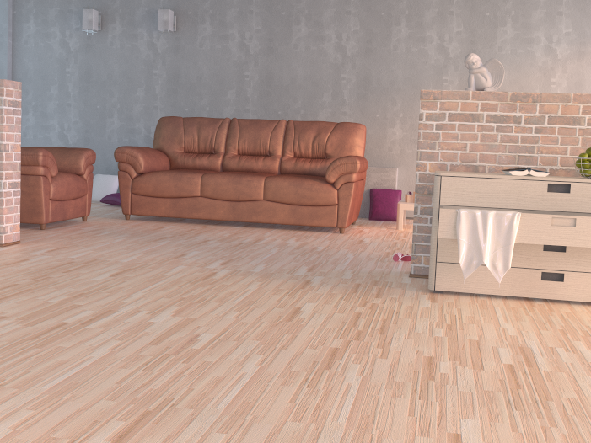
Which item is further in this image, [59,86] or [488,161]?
[59,86]

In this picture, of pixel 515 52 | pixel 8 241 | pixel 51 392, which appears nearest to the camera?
pixel 51 392

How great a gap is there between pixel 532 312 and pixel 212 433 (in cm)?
204

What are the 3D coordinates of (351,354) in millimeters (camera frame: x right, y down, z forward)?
(193, 463, 2604)

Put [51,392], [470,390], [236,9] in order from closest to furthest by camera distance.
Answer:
[51,392] → [470,390] → [236,9]

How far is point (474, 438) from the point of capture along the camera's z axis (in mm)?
1894

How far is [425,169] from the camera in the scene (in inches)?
165

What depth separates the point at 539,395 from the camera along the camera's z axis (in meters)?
2.26

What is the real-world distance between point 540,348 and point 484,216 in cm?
84

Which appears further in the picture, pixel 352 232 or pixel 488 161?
pixel 352 232

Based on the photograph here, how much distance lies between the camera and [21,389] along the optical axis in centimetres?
210

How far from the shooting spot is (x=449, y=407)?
212 centimetres

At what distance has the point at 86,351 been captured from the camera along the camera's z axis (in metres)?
2.50

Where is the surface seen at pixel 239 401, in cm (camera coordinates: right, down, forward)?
(-16, 50, 209)

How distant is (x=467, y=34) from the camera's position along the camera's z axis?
7572 mm

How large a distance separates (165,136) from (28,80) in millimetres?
2395

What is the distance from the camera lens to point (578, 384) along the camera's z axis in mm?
2382

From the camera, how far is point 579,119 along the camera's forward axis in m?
4.01

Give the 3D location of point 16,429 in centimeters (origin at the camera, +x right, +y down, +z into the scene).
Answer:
(-68, 51, 181)

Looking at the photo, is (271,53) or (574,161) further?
(271,53)

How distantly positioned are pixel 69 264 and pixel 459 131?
2.30 metres

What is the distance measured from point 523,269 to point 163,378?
82.6 inches

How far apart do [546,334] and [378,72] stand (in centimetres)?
516
